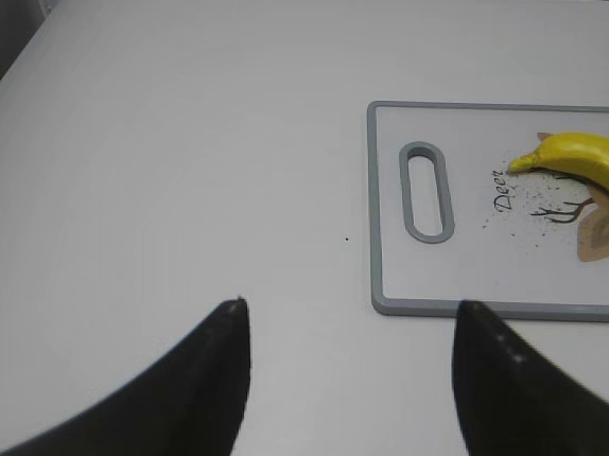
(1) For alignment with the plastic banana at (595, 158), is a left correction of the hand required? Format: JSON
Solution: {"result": false}
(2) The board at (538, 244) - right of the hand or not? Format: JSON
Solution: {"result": true}
